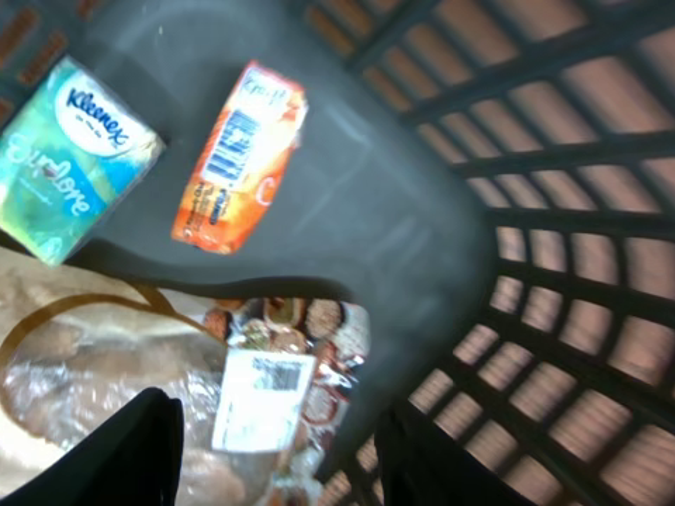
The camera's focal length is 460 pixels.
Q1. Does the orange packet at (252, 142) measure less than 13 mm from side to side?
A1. no

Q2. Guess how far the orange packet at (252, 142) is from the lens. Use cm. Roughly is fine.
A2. 17 cm, roughly.

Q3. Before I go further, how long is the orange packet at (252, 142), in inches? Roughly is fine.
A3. It's about 3 in long.

